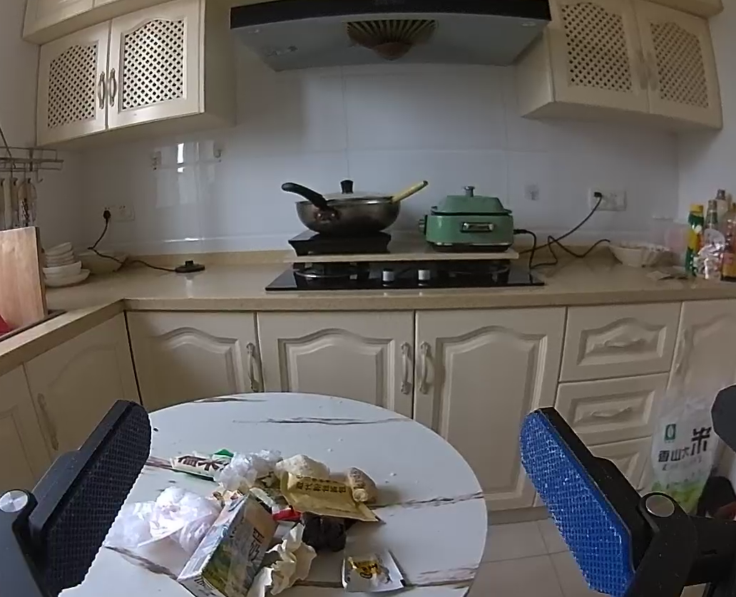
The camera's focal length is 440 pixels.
For my depth test, please say which of the point at 701,456 and the round white marble-pattern table at 424,596 is the farther object. Answer in JSON.
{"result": "point at 701,456"}
What is the depth value of the point at 180,189, in cm? Answer in JSON.
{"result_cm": 167.5}
In the actual world, the round white marble-pattern table at 424,596 is how far from the green-and-white drink carton at 232,550, in cm? Answer in JSON.
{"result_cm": 18.1}
